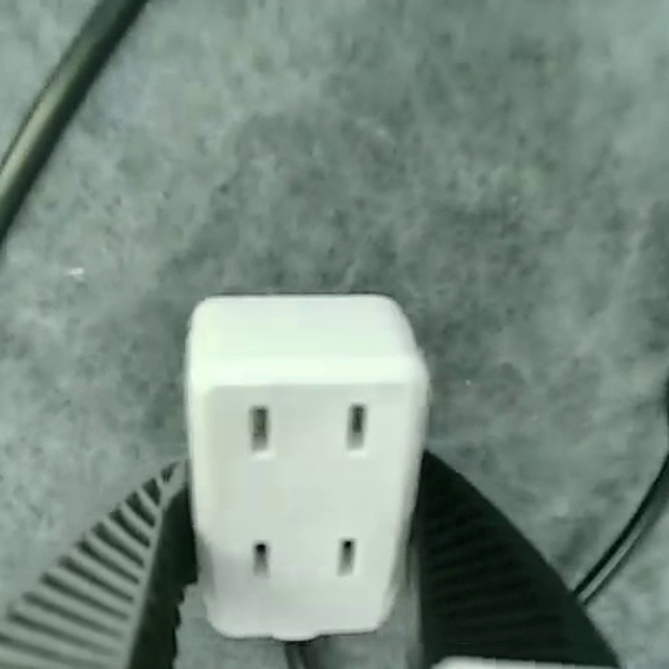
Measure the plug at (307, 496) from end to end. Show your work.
Real size ≈ 5.1 cm
Edges: (307, 298), (307, 638)
Size in the image = 638 − 298 = 340 px
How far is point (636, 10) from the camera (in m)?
0.116
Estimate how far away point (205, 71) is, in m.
0.110
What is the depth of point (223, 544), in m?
0.103
